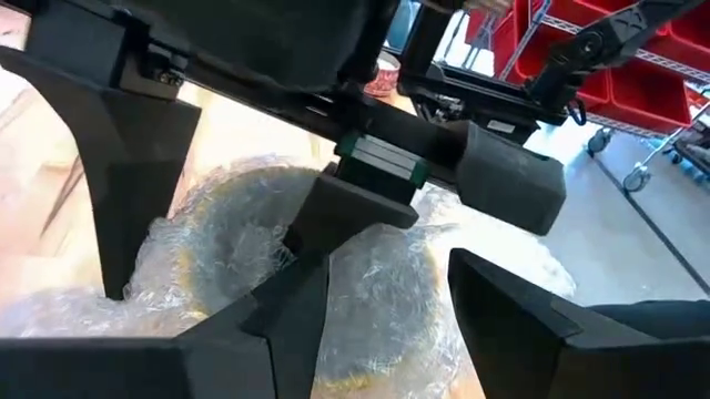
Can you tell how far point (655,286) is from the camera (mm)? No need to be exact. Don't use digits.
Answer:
one thousand three hundred fifty-one millimetres
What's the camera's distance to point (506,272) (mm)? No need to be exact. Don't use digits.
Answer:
eighty-seven millimetres
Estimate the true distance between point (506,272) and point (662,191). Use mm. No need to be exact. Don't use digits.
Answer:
two thousand three hundred sixty-six millimetres
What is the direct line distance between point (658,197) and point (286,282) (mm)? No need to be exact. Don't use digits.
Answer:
two thousand three hundred twelve millimetres
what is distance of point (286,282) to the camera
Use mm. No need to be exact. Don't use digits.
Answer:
eighty millimetres
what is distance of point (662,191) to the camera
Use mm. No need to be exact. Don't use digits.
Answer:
one thousand eight hundred sixty-two millimetres
